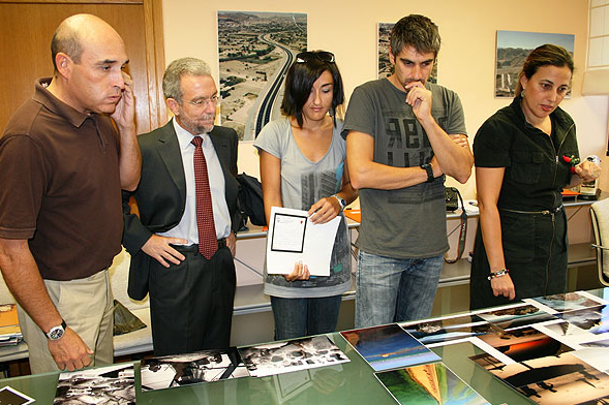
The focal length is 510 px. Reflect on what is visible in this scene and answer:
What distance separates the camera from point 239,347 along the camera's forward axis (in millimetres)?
1465

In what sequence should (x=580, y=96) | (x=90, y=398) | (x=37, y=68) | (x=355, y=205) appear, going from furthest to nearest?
1. (x=580, y=96)
2. (x=355, y=205)
3. (x=37, y=68)
4. (x=90, y=398)

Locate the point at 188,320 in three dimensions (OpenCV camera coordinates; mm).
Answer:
(-457, 467, 1990)

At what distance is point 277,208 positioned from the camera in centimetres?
198

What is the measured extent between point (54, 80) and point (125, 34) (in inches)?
77.0

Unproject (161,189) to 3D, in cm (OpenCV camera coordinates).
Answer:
(-54, -5, 191)

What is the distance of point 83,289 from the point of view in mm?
1672

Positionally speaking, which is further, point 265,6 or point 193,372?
point 265,6

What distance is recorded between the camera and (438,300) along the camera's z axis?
13.9 ft

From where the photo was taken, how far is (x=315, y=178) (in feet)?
6.92

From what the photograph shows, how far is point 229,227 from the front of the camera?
2.06 m

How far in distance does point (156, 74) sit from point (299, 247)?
2029mm

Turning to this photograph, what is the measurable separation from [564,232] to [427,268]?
2.23 feet

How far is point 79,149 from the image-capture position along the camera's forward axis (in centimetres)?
160

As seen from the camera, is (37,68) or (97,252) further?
(37,68)

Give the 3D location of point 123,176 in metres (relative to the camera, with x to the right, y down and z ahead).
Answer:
(-0.66, -0.10, 1.85)

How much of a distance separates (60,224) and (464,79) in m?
3.57

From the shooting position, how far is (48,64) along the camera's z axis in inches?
131

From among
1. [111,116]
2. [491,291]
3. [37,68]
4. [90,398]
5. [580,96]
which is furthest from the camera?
[580,96]

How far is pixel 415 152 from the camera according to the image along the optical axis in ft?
6.42

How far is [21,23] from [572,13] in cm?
444

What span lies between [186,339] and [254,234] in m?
1.25

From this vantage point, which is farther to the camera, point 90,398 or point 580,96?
point 580,96
